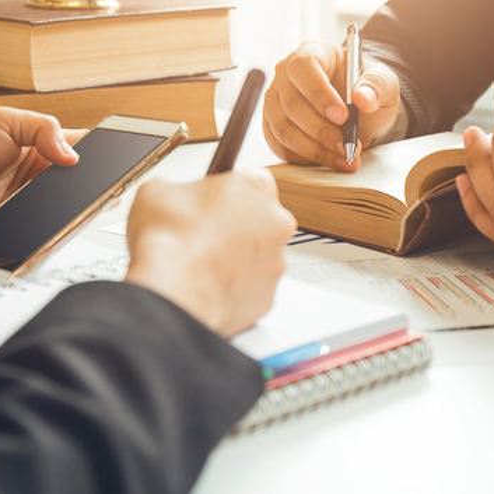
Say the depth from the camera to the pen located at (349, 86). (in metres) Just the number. 0.741
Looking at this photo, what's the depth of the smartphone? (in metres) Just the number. 0.591
